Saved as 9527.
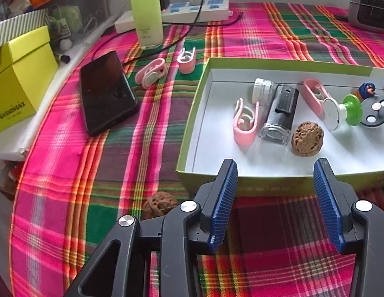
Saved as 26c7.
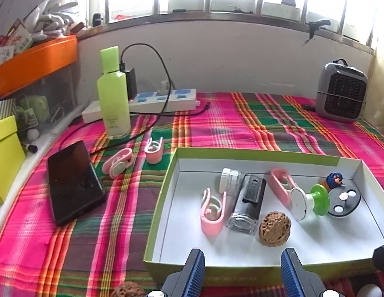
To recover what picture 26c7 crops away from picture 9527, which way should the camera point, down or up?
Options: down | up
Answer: down
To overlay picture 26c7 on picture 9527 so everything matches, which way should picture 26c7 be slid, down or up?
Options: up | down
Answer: up
